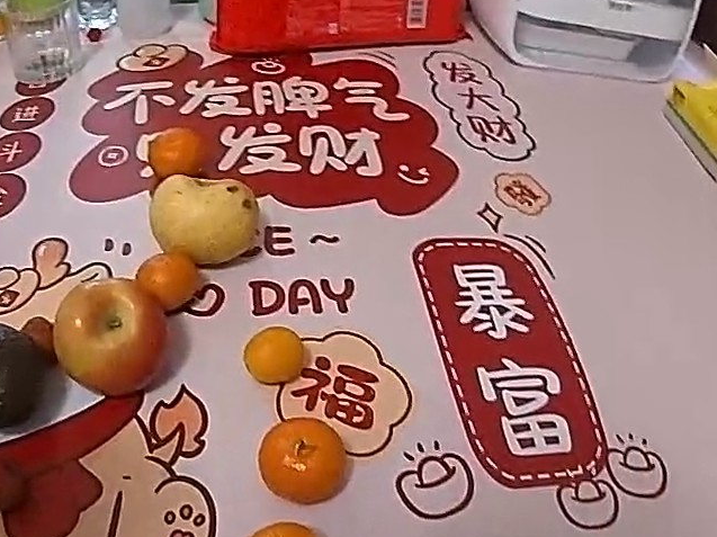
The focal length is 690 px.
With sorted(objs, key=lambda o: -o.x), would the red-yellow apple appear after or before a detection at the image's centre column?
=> After.
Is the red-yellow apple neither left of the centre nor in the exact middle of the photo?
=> No.
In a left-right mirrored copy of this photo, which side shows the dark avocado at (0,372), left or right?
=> Right.
